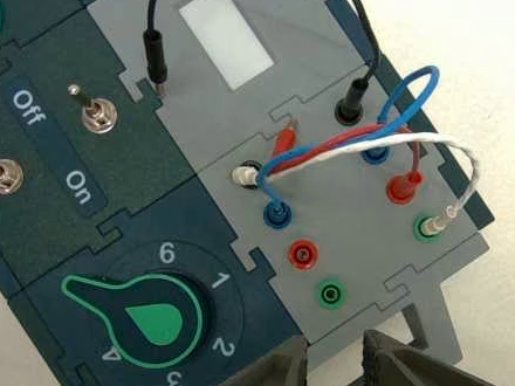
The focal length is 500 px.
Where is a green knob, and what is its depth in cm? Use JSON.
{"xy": [148, 316], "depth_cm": 21.6}
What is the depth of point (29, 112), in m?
0.238
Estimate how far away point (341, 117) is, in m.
0.239
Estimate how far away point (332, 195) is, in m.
0.240
